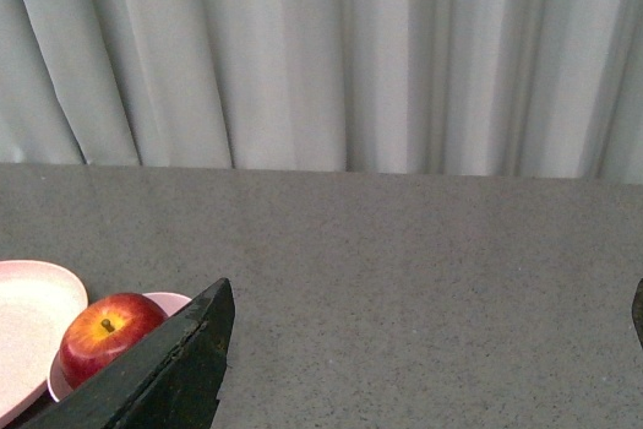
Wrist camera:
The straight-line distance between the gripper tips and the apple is 13 inches.
